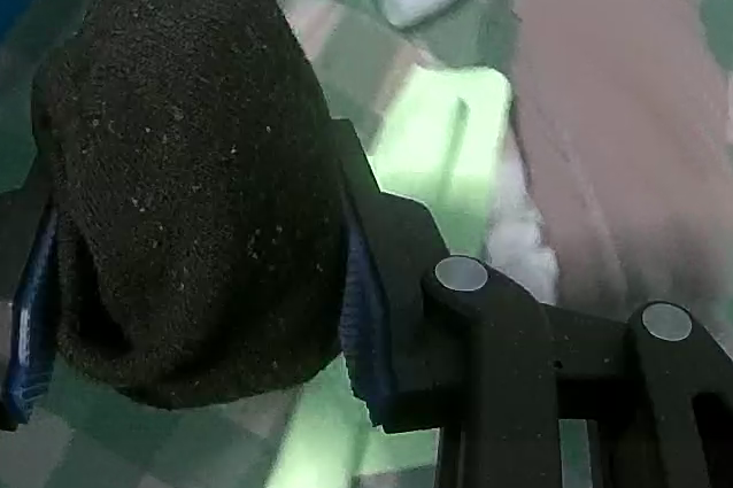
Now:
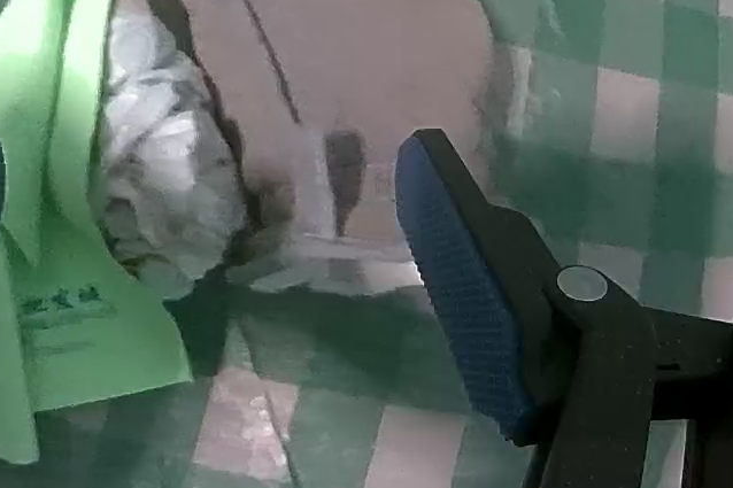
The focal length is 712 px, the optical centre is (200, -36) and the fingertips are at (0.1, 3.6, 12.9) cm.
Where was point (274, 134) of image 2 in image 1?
[591, 276]
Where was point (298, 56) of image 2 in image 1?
[619, 217]
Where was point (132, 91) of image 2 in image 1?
[510, 225]
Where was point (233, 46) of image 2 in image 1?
[565, 195]
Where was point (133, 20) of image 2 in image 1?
[512, 166]
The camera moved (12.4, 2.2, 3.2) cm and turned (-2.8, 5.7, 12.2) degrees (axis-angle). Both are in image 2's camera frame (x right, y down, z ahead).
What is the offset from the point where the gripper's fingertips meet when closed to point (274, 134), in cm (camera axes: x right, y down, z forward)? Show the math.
In image 1: (591, 276)
Lens distortion: too large to triangulate
Depth ≈ 20.8 cm
Right of the camera = (x - centre x) · depth / focal length = (274 - 200) · 20.8 / 712 = 2.2 cm
Down from the camera = (y - centre y) · depth / focal length = (134 - (-36)) · 20.8 / 712 = 5.0 cm
From the fingertips = (right, down, depth) - fingertips = (2.2, 5.0, 20.8) - (0.1, 3.6, 12.9) = (2.1, 1.4, 7.9) cm
Is that point where the fingertips would close? no
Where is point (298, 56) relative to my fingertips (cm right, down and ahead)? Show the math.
In image 1: (619, 217)
Lens distortion: too large to triangulate
Depth ≈ 21.6 cm
Right of the camera = (x - centre x) · depth / focal length = (298 - 200) · 21.6 / 712 = 3.0 cm
Down from the camera = (y - centre y) · depth / focal length = (56 - (-36)) · 21.6 / 712 = 2.8 cm
From the fingertips = (right, down, depth) - fingertips = (3.0, 2.8, 21.6) - (0.1, 3.6, 12.9) = (2.9, -0.8, 8.7) cm
Is that point where the fingertips would close? no
